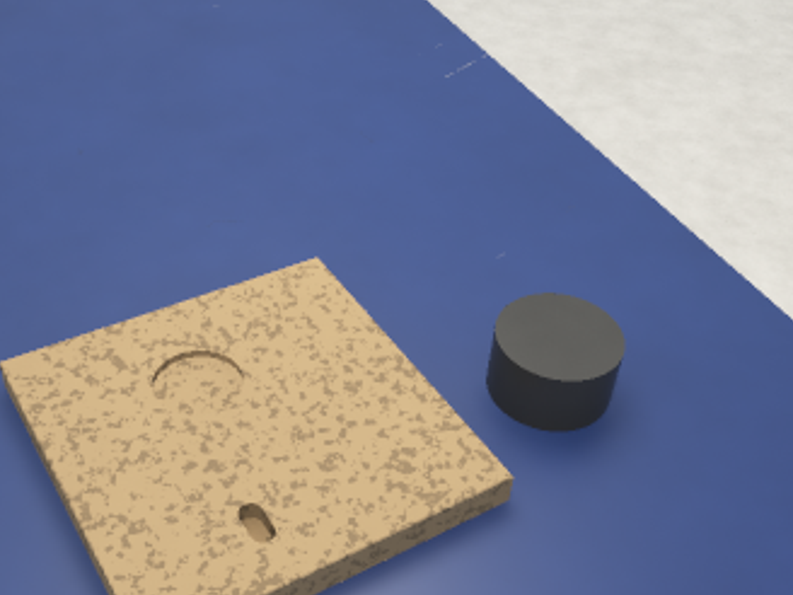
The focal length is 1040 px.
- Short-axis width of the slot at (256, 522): 0.8 cm
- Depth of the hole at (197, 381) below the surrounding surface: 0.3 cm
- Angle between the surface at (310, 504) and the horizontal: 0°
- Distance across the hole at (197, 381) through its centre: 3.2 cm
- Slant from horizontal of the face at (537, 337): 0°
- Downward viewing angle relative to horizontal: 40°
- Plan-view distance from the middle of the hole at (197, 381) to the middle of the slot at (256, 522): 6.6 cm
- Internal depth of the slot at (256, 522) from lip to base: 0.7 cm
